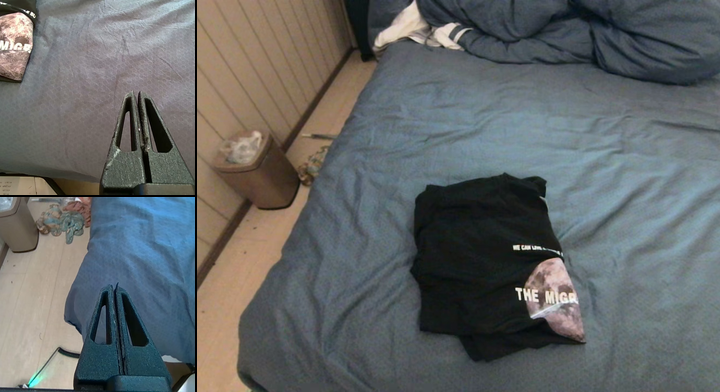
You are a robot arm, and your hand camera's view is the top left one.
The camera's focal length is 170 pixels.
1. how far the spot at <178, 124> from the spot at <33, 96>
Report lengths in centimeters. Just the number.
22.2
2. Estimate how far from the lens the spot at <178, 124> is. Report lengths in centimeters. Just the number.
23.6
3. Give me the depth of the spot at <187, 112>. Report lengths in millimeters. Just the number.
239
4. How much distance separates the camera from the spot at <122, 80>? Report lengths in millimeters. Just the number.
275
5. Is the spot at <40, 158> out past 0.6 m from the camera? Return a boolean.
False
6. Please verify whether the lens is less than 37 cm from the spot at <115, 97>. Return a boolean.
True
